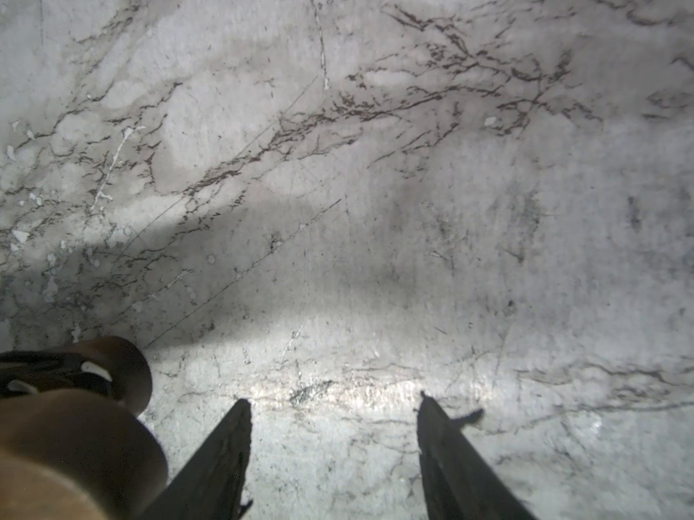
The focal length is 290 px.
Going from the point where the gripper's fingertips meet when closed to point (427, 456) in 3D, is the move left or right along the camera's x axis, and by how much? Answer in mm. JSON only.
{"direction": "right", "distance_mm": 28}

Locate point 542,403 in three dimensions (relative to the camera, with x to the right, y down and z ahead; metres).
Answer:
(0.086, 0.059, 0.134)

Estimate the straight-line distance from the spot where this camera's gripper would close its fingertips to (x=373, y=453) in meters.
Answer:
0.070

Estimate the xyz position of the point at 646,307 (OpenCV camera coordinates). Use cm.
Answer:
(12.1, 1.8, 12.3)

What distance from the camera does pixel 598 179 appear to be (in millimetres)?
121

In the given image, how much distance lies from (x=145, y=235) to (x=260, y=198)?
0.234 ft

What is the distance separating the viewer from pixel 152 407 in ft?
0.553

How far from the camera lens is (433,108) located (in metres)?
0.128

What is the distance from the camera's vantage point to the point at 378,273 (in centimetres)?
13.9

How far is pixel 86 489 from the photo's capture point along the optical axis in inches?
3.01

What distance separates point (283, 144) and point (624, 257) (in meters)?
0.154

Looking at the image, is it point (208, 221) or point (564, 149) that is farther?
point (208, 221)

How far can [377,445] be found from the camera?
148 mm

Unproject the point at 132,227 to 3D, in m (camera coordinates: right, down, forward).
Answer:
(-0.121, -0.017, 0.158)

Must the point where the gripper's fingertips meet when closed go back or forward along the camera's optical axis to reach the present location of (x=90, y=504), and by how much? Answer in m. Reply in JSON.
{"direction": "back", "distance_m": 0.020}

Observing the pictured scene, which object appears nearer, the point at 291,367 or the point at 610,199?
the point at 610,199

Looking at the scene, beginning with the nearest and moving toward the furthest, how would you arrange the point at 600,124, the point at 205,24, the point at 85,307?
the point at 600,124, the point at 205,24, the point at 85,307

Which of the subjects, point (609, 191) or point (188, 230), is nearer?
point (609, 191)

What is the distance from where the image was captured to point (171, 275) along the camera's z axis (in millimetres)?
157

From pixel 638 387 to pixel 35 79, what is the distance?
0.336m

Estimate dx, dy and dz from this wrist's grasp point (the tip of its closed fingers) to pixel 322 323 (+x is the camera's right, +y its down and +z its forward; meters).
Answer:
(-0.010, -0.019, 0.050)

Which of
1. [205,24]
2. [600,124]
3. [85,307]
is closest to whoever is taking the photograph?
[600,124]

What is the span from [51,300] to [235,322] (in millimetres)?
125

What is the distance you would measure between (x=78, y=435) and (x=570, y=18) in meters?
0.219

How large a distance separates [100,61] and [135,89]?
26 millimetres

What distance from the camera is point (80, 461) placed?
79 mm

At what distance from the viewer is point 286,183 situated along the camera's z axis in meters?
0.142
